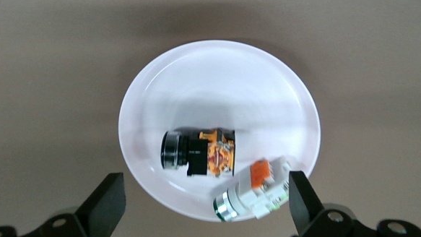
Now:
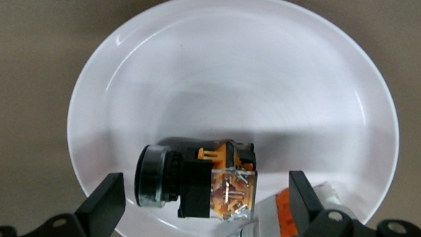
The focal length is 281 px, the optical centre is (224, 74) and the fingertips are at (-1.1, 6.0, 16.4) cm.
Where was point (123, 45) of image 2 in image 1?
[154, 69]
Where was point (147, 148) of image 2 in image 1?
[167, 133]
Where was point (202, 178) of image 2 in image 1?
[202, 150]
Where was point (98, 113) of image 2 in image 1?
[137, 110]
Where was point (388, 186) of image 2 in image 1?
[316, 155]
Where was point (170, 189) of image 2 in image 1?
[182, 157]
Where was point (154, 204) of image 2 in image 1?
[172, 167]
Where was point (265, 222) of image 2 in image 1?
[242, 182]
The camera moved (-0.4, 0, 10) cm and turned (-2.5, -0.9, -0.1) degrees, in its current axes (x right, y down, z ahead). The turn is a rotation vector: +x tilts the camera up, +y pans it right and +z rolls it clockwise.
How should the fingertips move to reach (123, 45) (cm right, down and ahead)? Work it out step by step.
Same point in image 1: (154, 69)
Lens distortion: small
Without the rotation = (154, 69) rotated by (2.5, 0.9, 0.1) degrees = (159, 57)
Shift in x = 159 - 123 = 36 px
Pixels from centre = 159 - 224 = -65 px
Depth = (focal length · move right - pixels from centre · move ahead) / shift = (281 · (-0.4) - (-65) · 10) / 36 = (-112.4 - (-650)) / 36 = 537.6 / 36 = 14.9 cm
Right of the camera = (x - centre x) · depth / focal length = (123 - 224) · 14.9 / 281 = -5.4 cm
Down from the camera = (y - centre y) · depth / focal length = (45 - 74) · 14.9 / 281 = -1.5 cm
Offset = (right, down, depth) - fingertips = (-5.4, -1.5, 14.9) - (-1.1, 6.0, 16.4) = (-4.3, -7.5, -1.5) cm
Is that point where the fingertips would close? no
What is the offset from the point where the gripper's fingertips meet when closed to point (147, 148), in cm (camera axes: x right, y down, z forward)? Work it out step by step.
Same point in image 1: (167, 133)
Lens distortion: small
Without the rotation = (167, 133) rotated by (2.5, 0.9, 0.1) degrees = (172, 120)
Shift in y = 120 - 148 = -28 px
Pixels from centre = 120 - 74 = 46 px
Depth = (focal length · move down - pixels from centre · move ahead) / shift = (281 · 0 - 46 · 10) / (-28) = (0 - 460) / (-28) = -460 / (-28) = 16.4 cm
Right of the camera = (x - centre x) · depth / focal length = (147 - 224) · 16.4 / 281 = -4.5 cm
Down from the camera = (y - centre y) · depth / focal length = (148 - 74) · 16.4 / 281 = 4.3 cm
Offset = (right, down, depth) - fingertips = (-4.5, 4.3, 16.4) - (-1.1, 6.0, 16.4) = (-3.4, -1.7, 0.0) cm
Is that point where the fingertips would close? maybe
